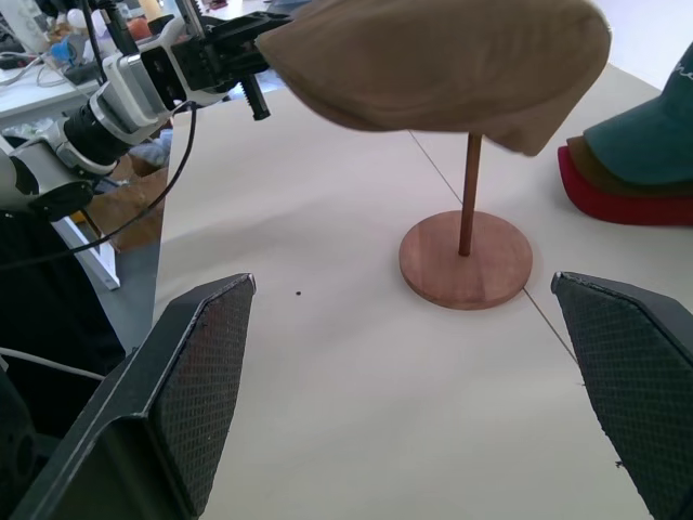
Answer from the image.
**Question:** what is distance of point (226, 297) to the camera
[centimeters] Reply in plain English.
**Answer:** From the lens, point (226, 297) is about 8.2 cm away.

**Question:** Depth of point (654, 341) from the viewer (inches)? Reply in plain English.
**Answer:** Point (654, 341) has a depth from the camera of 2.7 in.

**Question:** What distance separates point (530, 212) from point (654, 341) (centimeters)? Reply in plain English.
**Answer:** The 3D distance between point (530, 212) and point (654, 341) comes to 47.3 cm.

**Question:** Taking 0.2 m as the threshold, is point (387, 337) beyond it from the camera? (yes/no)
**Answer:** yes

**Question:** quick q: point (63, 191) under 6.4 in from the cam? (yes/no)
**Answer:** no

